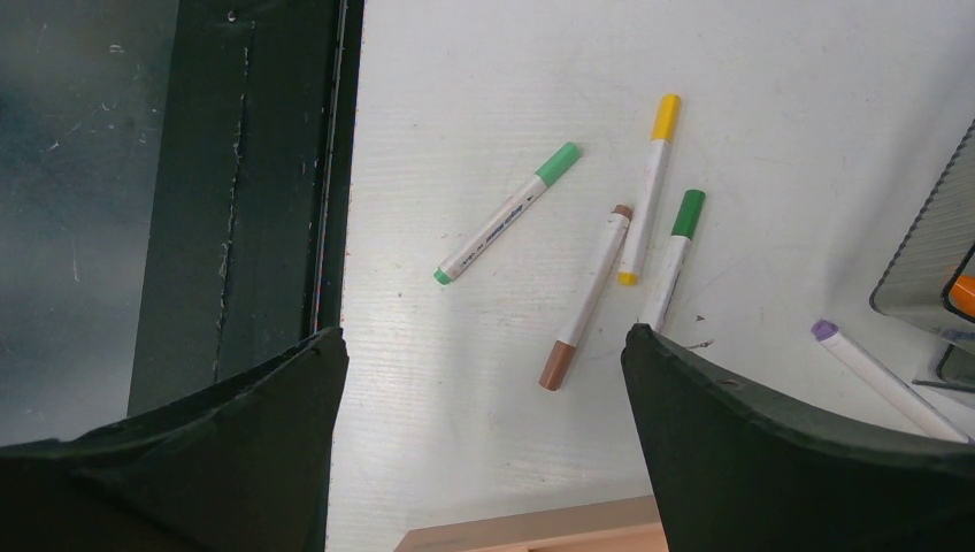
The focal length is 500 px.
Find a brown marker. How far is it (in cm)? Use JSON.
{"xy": [617, 219], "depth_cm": 30.7}
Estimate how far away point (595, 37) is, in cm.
32.8
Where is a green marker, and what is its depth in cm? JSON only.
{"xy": [567, 155], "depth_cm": 31.8}
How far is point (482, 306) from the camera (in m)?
0.32
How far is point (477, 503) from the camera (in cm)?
31.5
